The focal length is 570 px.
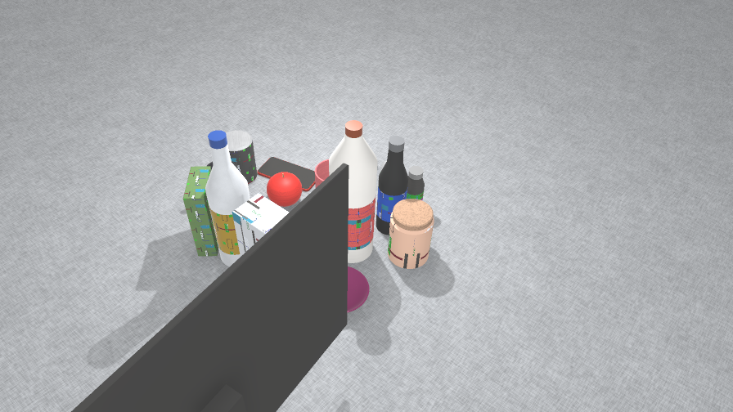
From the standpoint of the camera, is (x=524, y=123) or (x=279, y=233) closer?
(x=279, y=233)

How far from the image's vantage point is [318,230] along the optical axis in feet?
2.29

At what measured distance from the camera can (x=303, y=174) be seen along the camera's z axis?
4.371ft

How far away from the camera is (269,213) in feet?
3.32

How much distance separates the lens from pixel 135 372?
49.9 centimetres

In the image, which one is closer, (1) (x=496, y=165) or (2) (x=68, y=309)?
(2) (x=68, y=309)

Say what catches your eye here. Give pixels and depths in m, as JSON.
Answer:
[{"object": "jar", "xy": [410, 233], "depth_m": 1.068}, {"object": "phone", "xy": [284, 165], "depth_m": 1.354}, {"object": "box", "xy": [200, 212], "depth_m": 1.066}, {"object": "bottle", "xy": [391, 184], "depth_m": 1.113}]

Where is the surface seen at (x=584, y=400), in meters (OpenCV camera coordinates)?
(0.366, 0.327, 0.950)

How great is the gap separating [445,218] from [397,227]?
0.21 m

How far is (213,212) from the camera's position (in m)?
1.04

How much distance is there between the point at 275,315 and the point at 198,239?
484 millimetres

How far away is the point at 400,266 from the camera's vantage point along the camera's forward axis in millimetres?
1137

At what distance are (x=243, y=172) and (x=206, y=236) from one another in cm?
21.8

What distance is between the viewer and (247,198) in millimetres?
1040

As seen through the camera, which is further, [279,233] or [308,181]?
[308,181]

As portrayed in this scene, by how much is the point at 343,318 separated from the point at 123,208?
62.7 centimetres

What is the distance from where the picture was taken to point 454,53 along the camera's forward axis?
5.852 ft

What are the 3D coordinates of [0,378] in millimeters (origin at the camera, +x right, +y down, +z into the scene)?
(-613, 288, 948)
